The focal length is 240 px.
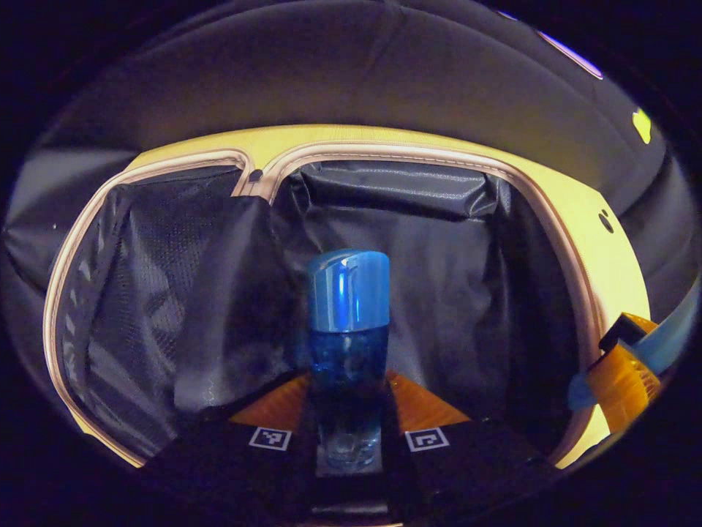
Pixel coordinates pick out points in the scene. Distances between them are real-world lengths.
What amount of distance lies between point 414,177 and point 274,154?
21.2 cm

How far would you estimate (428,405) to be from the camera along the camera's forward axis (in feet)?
0.28

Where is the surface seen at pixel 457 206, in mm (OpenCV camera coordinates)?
(96, -60, 195)

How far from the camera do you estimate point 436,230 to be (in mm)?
204

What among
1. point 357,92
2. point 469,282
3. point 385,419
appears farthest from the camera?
point 357,92

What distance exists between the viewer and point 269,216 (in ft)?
0.49

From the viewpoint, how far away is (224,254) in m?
0.12

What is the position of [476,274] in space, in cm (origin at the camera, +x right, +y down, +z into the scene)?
(10.8, 1.0, 18.4)

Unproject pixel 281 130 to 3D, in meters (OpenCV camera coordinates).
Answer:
(-0.114, -0.245, 0.316)

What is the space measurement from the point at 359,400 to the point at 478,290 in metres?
0.14

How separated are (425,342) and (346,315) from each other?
0.282 ft

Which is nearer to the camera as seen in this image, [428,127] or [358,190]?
[358,190]

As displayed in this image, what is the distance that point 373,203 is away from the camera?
203mm

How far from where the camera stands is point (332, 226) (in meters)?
0.20

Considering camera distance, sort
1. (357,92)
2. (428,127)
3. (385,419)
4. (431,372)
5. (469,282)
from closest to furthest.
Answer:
1. (385,419)
2. (431,372)
3. (469,282)
4. (357,92)
5. (428,127)

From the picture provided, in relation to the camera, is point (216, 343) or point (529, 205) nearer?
point (216, 343)

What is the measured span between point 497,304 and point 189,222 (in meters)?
0.26

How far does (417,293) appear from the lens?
0.18m

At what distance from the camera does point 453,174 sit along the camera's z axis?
18.0 cm

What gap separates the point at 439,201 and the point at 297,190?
12.2 centimetres

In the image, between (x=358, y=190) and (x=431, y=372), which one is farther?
(x=358, y=190)

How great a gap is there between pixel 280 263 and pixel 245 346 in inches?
2.68

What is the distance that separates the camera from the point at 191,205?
164 mm
